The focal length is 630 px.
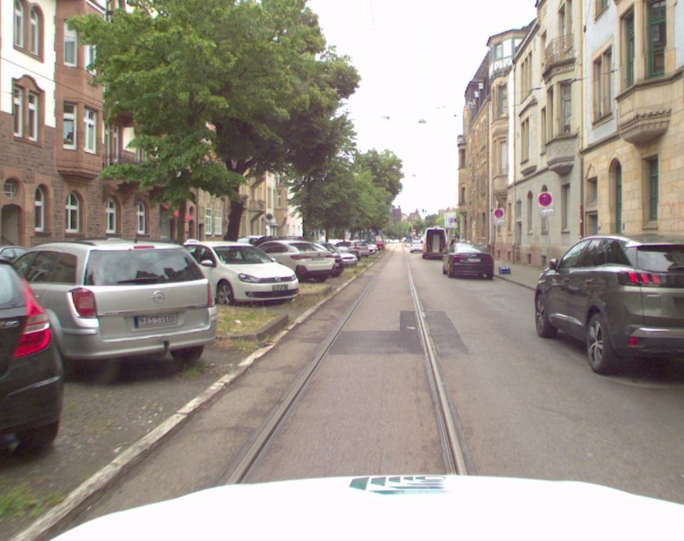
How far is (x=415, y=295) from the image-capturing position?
56.3ft

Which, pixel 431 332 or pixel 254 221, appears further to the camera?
pixel 254 221

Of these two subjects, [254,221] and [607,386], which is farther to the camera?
[254,221]

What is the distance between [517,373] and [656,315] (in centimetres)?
162

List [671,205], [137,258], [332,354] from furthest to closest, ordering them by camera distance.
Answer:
1. [671,205]
2. [332,354]
3. [137,258]

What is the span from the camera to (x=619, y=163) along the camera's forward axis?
19.4 meters

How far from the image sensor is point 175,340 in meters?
6.97

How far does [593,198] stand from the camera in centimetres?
2246

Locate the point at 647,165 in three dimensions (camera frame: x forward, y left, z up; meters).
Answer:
(17.03, -8.63, 2.90)

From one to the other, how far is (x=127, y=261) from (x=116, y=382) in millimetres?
1233

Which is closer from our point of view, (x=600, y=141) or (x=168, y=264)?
(x=168, y=264)

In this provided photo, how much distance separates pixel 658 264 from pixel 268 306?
910cm

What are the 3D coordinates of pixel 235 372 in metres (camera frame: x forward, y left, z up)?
(7.22, 1.15, -1.10)

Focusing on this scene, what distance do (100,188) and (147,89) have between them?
68.0 ft

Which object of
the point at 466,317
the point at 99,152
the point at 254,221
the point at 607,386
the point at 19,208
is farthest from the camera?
the point at 254,221

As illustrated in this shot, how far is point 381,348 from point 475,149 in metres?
48.4

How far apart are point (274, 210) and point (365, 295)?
60.5 meters

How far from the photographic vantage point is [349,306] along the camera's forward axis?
14662 mm

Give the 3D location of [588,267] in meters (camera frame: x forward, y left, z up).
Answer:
(7.71, -3.11, 0.04)

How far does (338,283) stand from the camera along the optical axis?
68.9 ft

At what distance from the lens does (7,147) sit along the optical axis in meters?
25.4

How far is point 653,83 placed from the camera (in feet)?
50.4

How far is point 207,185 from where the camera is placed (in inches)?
486
